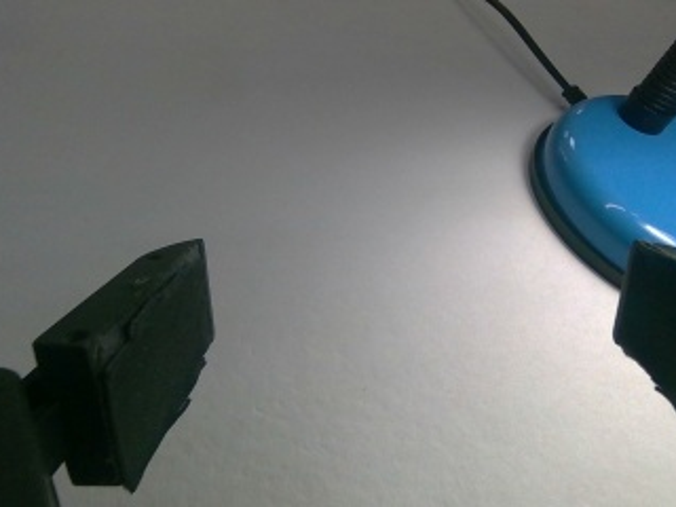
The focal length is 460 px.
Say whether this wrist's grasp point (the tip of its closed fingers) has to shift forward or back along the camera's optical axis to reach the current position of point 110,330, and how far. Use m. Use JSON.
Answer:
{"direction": "back", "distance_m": 0.048}

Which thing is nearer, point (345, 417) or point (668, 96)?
point (345, 417)

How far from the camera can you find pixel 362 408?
138 millimetres

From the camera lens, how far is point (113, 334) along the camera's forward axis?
0.206 feet

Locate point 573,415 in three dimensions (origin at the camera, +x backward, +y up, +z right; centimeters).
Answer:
(-14.5, -5.3, 7.7)

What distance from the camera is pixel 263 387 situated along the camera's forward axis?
0.138 meters

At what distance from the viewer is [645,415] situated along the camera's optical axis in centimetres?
14.8

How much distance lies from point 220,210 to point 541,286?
5.12 inches

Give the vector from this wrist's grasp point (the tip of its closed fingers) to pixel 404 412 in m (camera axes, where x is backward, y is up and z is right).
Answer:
(-0.028, -0.047, 0.004)

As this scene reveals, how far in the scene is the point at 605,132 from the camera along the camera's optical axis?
0.700 feet

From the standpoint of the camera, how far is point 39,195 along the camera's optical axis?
17.4cm

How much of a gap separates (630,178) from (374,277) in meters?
0.124

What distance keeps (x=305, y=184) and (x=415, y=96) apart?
0.102 m

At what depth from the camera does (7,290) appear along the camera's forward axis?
0.148 m

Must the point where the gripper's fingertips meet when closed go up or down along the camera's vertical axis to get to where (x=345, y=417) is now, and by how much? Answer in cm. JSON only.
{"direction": "down", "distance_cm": 4.6}

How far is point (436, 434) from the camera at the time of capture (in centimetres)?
13.5

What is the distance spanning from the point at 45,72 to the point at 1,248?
10.8 cm

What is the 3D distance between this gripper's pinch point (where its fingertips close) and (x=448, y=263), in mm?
74

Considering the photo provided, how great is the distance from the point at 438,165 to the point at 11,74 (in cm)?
20.1

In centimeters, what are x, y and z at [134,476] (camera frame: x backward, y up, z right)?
(-6.6, -3.2, -2.9)

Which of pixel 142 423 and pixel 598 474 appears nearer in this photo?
pixel 142 423

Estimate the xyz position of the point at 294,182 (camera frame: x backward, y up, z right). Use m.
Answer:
(-0.197, 0.030, -0.018)

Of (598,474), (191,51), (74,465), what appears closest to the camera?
(74,465)

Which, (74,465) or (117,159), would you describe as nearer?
(74,465)

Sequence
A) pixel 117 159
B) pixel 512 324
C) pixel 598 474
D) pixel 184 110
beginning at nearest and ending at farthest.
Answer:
pixel 598 474 < pixel 512 324 < pixel 117 159 < pixel 184 110

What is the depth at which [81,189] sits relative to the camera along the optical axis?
17.9 cm
